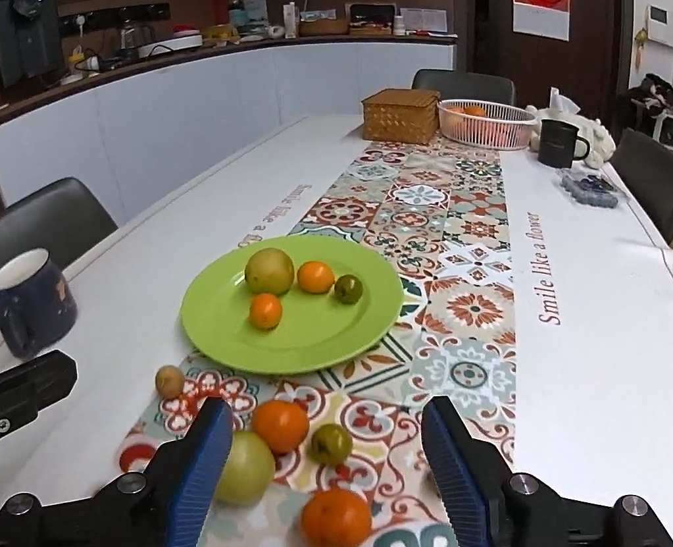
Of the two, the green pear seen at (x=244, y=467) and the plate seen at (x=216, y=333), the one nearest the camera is the green pear.
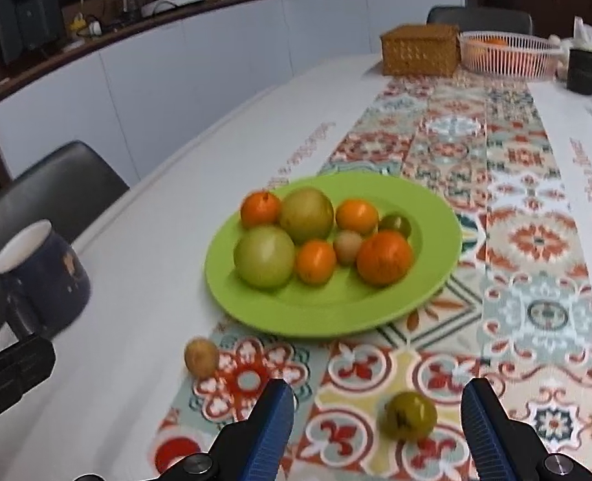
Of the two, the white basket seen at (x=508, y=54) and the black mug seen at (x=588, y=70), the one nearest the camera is the black mug.
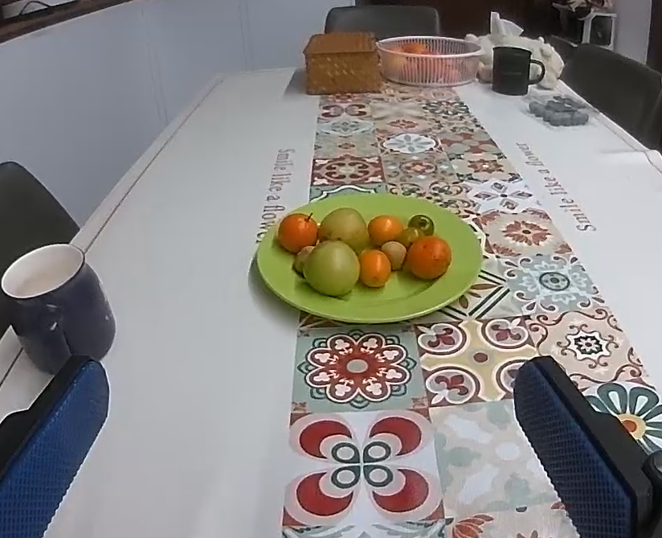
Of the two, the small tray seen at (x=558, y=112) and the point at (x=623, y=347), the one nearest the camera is the point at (x=623, y=347).
